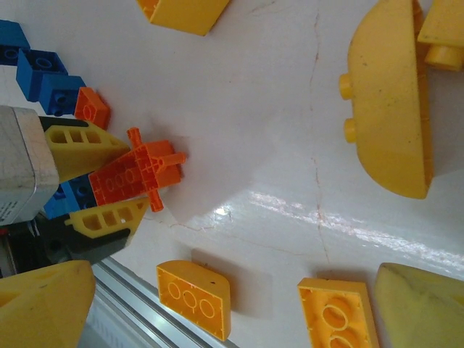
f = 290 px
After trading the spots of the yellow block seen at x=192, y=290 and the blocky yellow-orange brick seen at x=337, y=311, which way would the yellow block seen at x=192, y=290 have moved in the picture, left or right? right
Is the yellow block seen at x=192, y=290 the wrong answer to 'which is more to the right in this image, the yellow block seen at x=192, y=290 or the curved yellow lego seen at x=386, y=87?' yes
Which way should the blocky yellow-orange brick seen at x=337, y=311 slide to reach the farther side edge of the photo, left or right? left
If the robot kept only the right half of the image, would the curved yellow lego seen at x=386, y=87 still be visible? yes
